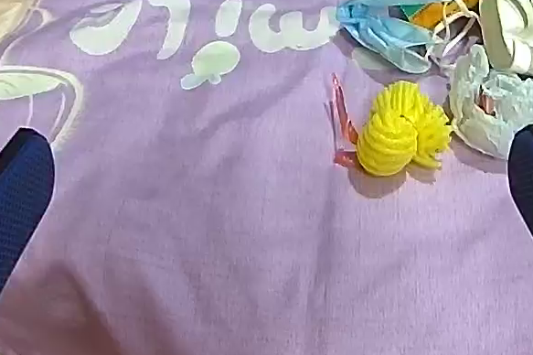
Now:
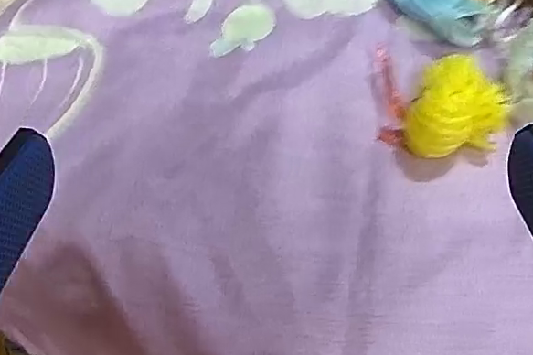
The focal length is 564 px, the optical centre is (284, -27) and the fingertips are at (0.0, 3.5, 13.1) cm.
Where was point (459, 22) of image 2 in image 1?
[408, 51]
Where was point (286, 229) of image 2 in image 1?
[251, 244]
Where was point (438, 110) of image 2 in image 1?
[384, 132]
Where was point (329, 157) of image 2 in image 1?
[290, 179]
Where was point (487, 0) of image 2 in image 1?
[434, 30]
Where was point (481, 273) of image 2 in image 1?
[430, 280]
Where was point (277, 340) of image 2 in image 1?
[245, 344]
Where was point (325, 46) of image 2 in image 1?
[285, 78]
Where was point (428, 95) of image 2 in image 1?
[375, 119]
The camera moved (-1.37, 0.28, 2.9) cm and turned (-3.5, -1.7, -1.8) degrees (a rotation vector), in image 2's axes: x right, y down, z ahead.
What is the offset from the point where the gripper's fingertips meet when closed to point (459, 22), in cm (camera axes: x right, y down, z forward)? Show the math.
Match in image 1: (408, 51)
Lens distortion: too large to triangulate
Depth ~ 29.6 cm
Right of the camera ~ 9.5 cm
Down from the camera ~ 2.7 cm
From the fingertips = (right, down, depth) - fingertips = (9.5, 2.7, 29.6) - (0.0, 3.5, 13.1) = (9.5, -0.8, 16.5) cm
Between the fingers? no
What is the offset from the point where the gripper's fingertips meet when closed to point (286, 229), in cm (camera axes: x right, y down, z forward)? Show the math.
Match in image 1: (251, 244)
Lens distortion: too large to triangulate
Depth ~ 23.4 cm
Right of the camera ~ 0.1 cm
Down from the camera ~ 11.4 cm
From the fingertips = (right, down, depth) - fingertips = (0.1, 11.4, 23.4) - (0.0, 3.5, 13.1) = (0.1, 7.9, 10.3) cm
Between the fingers? no
